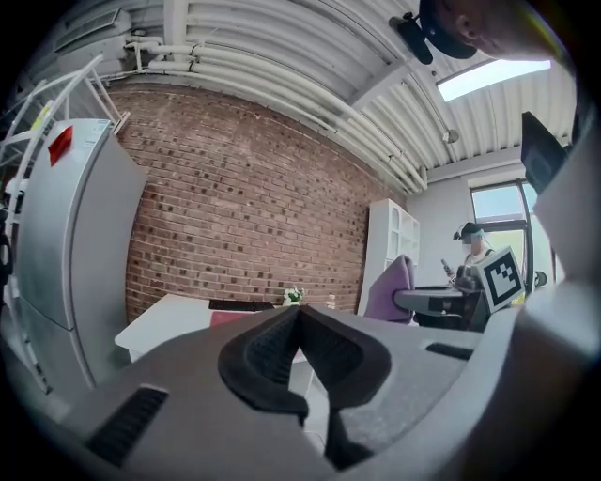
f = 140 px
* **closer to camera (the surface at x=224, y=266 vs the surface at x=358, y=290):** The surface at x=224, y=266
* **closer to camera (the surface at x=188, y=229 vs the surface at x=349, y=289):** The surface at x=188, y=229
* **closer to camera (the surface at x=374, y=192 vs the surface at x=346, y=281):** The surface at x=346, y=281
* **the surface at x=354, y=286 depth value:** 152 centimeters
